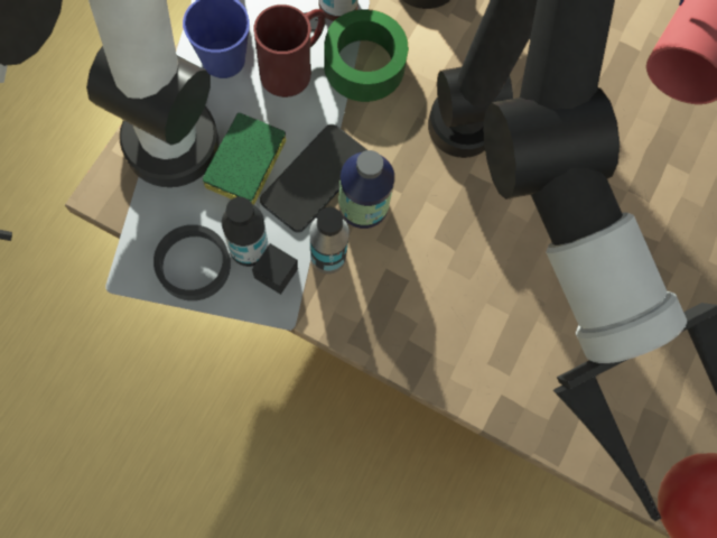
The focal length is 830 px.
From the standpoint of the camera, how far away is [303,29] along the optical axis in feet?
3.44

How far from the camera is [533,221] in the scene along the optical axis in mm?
1070

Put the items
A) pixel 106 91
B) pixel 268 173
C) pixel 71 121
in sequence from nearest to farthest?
pixel 106 91, pixel 268 173, pixel 71 121

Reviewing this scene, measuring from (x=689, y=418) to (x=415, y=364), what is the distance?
0.34 meters

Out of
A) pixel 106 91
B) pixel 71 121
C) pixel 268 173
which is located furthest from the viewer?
pixel 71 121

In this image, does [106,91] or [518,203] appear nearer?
[106,91]

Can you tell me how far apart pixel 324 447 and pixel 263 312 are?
2.065 feet

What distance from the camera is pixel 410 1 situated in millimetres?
1141

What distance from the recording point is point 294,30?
41.94 inches

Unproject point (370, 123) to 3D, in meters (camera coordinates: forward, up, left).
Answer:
(1.098, 0.193, -0.016)

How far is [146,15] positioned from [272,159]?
0.31 m

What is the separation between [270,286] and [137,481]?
71.4 centimetres

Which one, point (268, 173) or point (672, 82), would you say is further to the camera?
point (268, 173)

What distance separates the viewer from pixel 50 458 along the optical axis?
1.54 m

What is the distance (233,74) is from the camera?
110.2cm

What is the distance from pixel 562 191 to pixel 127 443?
47.36 inches

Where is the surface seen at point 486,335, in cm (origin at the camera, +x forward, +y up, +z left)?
(102.3, -8.3, -15.9)

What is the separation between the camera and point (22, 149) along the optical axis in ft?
5.64

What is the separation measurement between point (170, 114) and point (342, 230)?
22.5cm

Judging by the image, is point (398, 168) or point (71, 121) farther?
point (71, 121)

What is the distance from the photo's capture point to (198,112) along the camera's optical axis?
96.2 centimetres

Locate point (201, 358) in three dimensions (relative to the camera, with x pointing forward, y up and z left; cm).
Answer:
(161.2, -17.4, 30.7)

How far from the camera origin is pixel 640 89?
1.13 m
